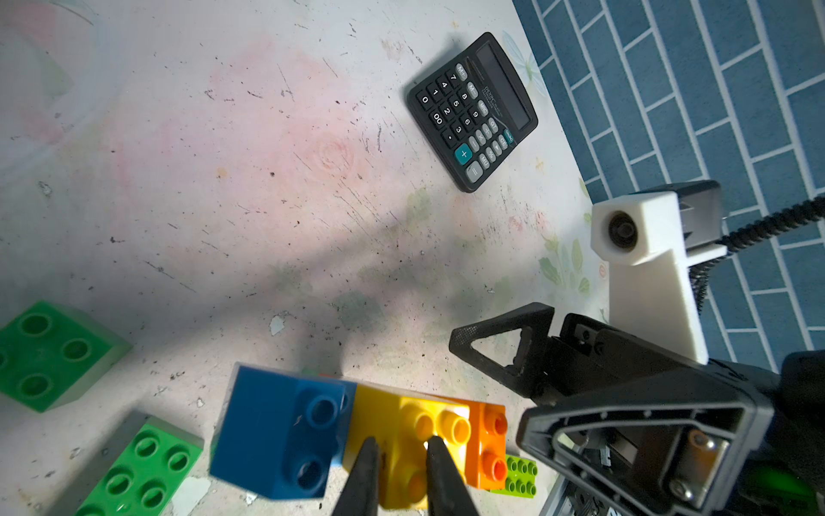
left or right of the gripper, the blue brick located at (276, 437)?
The answer is left.
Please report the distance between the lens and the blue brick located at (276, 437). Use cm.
I'd say 8.8 centimeters.
